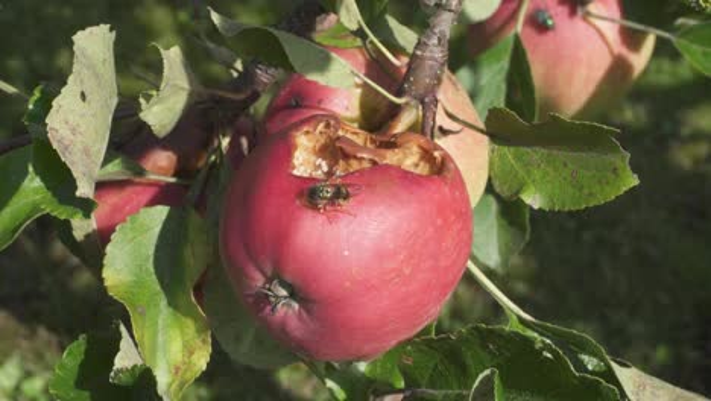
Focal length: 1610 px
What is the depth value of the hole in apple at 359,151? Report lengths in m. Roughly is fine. 0.46 m
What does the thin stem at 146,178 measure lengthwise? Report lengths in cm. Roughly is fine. 3 cm
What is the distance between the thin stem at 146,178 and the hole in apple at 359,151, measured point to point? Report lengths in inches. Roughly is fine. 4 in
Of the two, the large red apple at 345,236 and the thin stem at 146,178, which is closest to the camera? the large red apple
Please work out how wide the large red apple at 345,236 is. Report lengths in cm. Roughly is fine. 7 cm
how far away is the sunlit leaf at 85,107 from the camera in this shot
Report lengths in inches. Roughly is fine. 19 in
